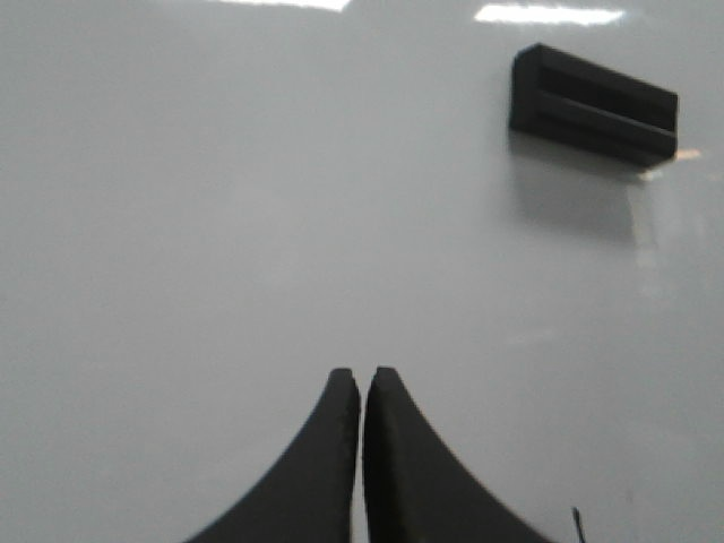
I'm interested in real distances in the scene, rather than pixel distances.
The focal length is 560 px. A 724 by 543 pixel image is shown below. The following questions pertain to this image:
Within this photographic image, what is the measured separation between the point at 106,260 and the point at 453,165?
19.5 centimetres

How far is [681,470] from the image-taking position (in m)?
0.37

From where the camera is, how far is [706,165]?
0.41 meters

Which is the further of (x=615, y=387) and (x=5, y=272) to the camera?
(x=615, y=387)

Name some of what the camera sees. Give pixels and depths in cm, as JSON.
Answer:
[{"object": "board", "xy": [283, 204], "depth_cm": 28.8}, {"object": "black eraser block", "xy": [594, 104], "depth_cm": 36.4}]

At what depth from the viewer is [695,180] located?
41.0 cm

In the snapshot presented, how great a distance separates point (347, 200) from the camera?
0.996 feet

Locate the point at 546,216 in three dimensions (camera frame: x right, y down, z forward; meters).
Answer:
(0.117, -0.021, 0.355)

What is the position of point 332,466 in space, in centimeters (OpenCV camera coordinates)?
(-0.4, 3.0, 7.6)

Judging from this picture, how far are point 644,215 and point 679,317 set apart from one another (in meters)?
0.07

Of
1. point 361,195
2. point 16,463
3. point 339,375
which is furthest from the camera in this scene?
point 361,195

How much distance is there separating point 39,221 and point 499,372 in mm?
253

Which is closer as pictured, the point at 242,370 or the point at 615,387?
the point at 242,370

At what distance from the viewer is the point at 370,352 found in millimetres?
301

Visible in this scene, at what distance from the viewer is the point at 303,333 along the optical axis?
0.939 feet

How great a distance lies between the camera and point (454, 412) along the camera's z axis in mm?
320

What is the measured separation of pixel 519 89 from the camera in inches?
13.69

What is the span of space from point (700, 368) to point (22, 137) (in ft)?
1.41
